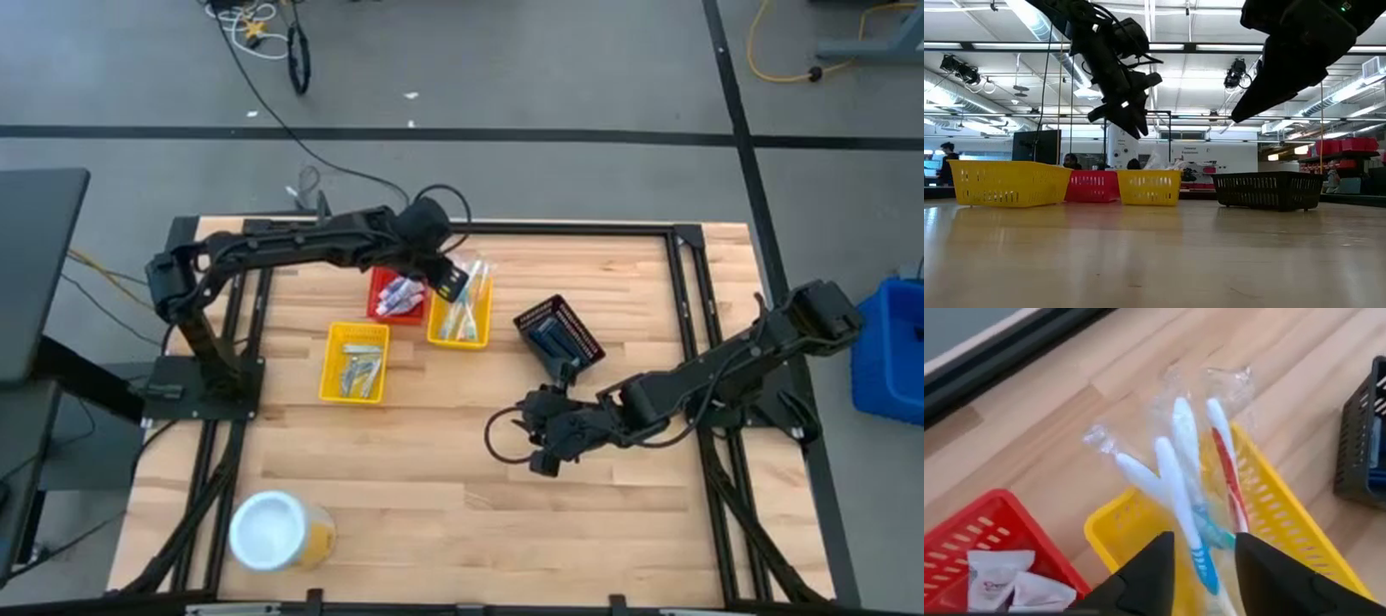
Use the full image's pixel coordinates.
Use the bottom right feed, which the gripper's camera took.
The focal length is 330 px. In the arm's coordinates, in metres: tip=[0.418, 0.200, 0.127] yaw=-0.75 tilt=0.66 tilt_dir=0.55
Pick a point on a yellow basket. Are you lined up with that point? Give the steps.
Yellow basket: pixel (1296, 535)
Spot straight below the gripper: (1154, 571)
Gap right in the picture ≈ 0.088 m
Gap up in the picture ≈ 0.022 m
Picture right, in the arm's axes = (cos(yaw), sin(yaw)) = (cos(-0.75), sin(-0.75)) = (0.732, -0.682)
Picture up, in the arm's axes = (-sin(yaw), cos(yaw)) = (0.682, 0.732)
Move = gap right * picture right + gap up * picture up = 0.088 * (0.732, -0.682) + 0.022 * (0.682, 0.732) = (0.079, -0.044) m
New position = tip + move = (0.418, 0.200) + (0.079, -0.044) = (0.497, 0.156) m
Distance to move = sqrt(0.079^2 + (-0.044)^2) = 0.090 m
Lined up (within 0.02 m)? 0.090 >= 0.02, so no
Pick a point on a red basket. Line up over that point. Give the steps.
Red basket: pixel (944, 556)
Spot straight below the gripper: (1154, 571)
Gap right in the picture ≈ -0.118 m
Gap up in the picture ≈ 0.005 m
Picture right, in the arm's axes = (cos(yaw), sin(yaw)) = (cos(-0.75), sin(-0.75)) = (0.732, -0.682)
Picture up, in the arm's axes = (-sin(yaw), cos(yaw)) = (0.682, 0.732)
Move = gap right * picture right + gap up * picture up = -0.118 * (0.732, -0.682) + 0.005 * (0.682, 0.732) = (-0.083, 0.084) m
New position = tip + move = (0.418, 0.200) + (-0.083, 0.084) = (0.335, 0.284) m
Distance to move = sqrt((-0.083)^2 + 0.084^2) = 0.118 m
Lined up before moving (within 0.02 m)? 0.118 >= 0.02, so no
